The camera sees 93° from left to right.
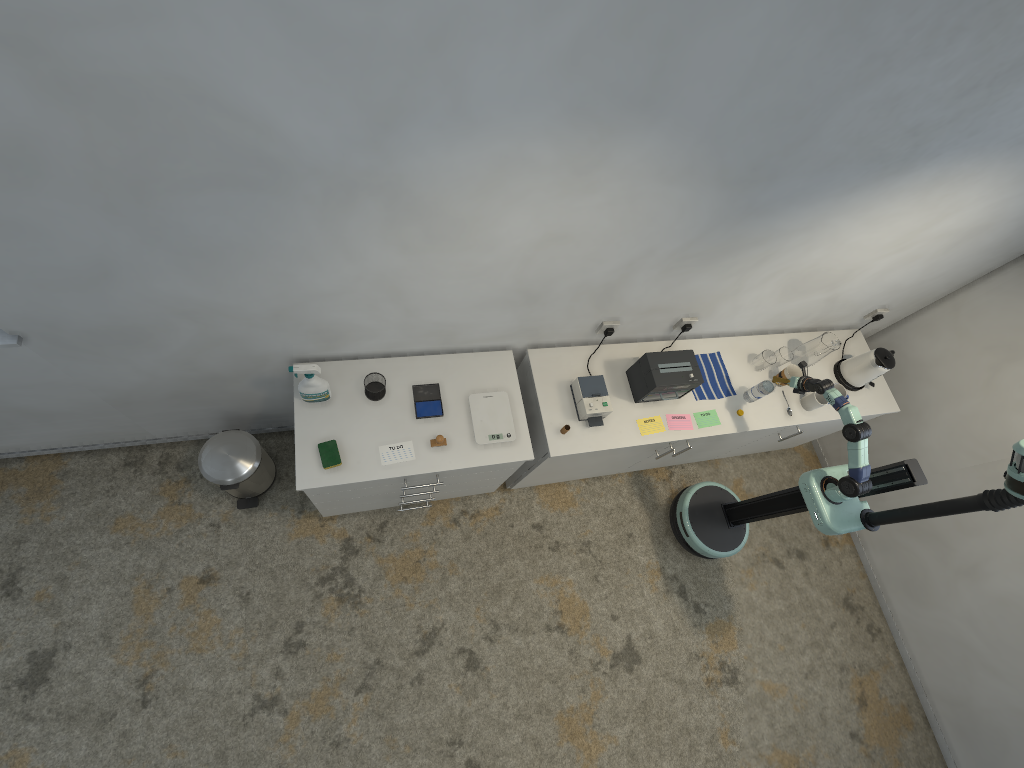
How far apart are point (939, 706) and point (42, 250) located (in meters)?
4.434

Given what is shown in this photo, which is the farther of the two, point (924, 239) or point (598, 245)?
point (924, 239)

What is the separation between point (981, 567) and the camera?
248.9 cm

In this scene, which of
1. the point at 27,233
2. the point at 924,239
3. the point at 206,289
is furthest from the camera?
the point at 924,239

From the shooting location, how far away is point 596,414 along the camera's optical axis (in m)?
2.030

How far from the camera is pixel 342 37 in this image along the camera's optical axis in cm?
84.8

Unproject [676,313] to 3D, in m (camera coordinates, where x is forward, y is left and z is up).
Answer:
(2.141, -0.729, 0.313)

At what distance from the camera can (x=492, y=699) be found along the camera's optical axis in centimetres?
231.3

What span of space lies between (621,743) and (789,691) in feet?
3.406

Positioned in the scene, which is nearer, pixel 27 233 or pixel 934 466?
pixel 27 233

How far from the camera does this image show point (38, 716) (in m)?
1.921

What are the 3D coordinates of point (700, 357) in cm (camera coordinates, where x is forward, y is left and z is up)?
(238.5, -93.1, 13.1)

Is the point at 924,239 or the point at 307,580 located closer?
the point at 924,239

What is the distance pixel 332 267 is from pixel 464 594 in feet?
5.856

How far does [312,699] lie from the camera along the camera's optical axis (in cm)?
214.9

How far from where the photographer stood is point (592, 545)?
272.3 centimetres

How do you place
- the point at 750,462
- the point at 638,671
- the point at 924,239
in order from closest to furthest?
the point at 924,239
the point at 638,671
the point at 750,462

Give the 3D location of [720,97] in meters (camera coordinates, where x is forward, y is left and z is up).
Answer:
(1.113, -0.481, 0.661)

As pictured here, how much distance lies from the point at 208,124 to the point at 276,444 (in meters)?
1.900

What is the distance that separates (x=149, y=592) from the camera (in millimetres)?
2161

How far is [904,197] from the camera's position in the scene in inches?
64.12

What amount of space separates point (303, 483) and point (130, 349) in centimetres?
71.9

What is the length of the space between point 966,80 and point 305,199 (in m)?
1.660
